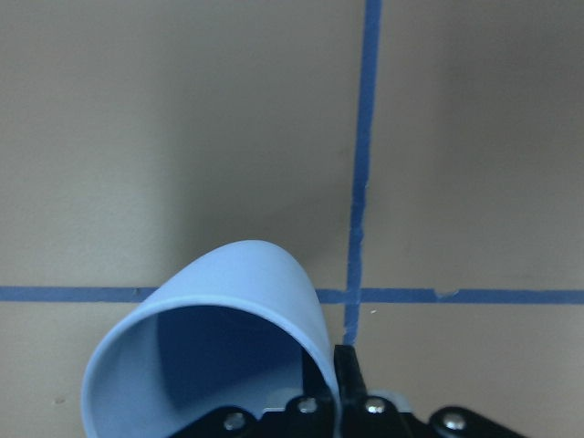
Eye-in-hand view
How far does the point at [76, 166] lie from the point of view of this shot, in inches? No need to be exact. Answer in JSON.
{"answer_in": 10}
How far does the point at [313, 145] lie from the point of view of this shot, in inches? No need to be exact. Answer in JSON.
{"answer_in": 10}
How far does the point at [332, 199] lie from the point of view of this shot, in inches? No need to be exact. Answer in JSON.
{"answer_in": 11}
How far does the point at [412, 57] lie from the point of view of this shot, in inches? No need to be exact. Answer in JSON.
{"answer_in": 10}
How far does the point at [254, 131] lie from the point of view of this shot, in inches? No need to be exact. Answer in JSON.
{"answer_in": 10}
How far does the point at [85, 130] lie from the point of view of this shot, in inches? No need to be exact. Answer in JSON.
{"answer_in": 10}
